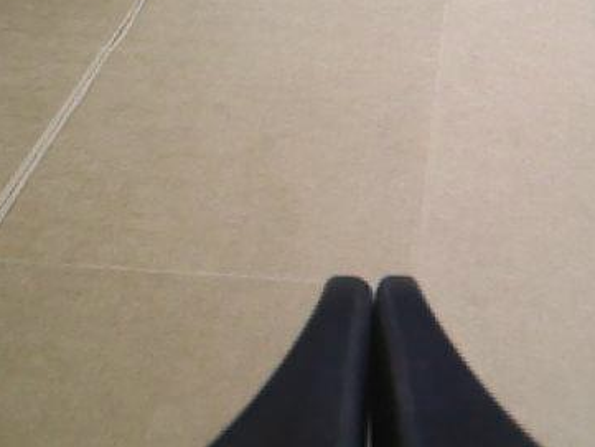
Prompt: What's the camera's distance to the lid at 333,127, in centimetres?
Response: About 40.6 cm.

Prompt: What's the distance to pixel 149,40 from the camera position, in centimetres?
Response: About 45.4 cm.

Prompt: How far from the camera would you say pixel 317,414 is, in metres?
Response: About 0.085 m.

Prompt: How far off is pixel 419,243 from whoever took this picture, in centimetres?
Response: About 34.7 cm.

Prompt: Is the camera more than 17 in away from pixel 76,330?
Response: No.

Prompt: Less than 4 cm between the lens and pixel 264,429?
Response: No.

